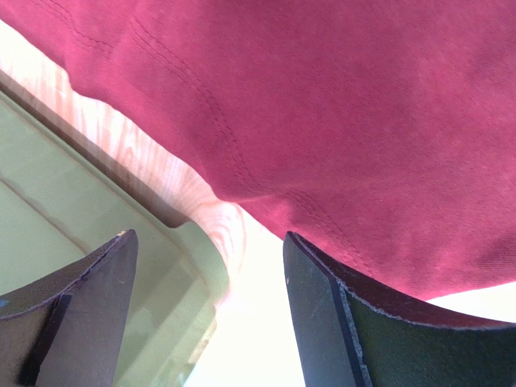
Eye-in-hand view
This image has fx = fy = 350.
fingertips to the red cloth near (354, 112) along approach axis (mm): 15
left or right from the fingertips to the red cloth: right
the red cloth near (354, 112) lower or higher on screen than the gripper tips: higher
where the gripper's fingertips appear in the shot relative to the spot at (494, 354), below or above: above
